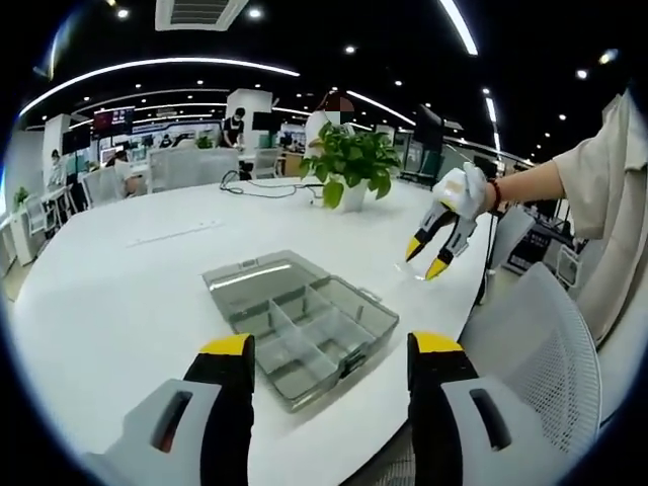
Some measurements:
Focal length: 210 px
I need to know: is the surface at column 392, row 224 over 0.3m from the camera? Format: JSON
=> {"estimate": true}
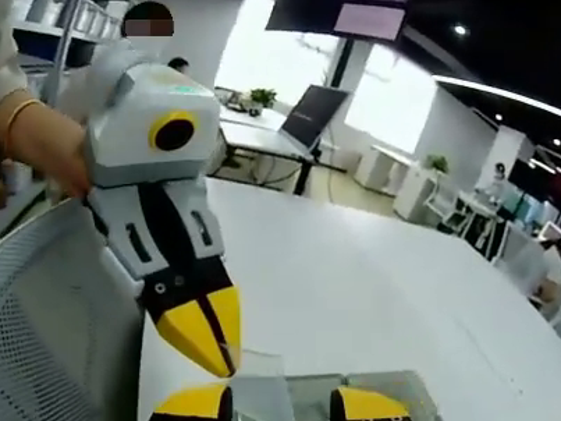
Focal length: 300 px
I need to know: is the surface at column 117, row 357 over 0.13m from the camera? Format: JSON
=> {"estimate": true}
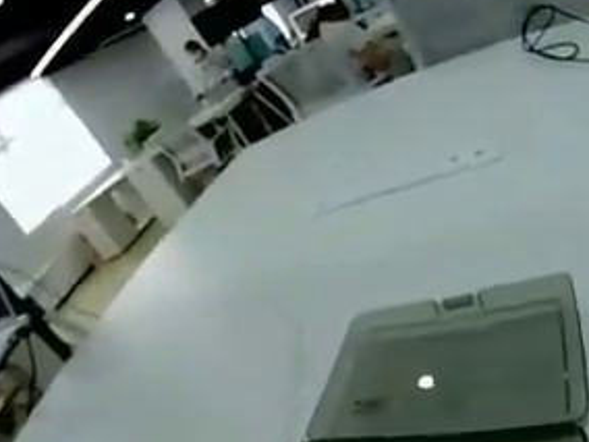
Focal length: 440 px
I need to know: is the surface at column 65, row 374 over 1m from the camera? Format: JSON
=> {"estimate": false}
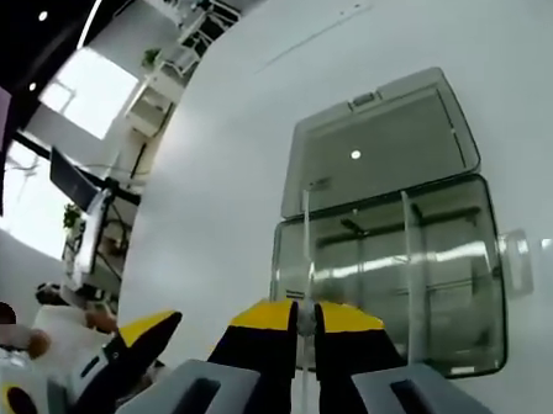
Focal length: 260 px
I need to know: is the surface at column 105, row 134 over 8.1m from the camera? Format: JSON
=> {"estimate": false}
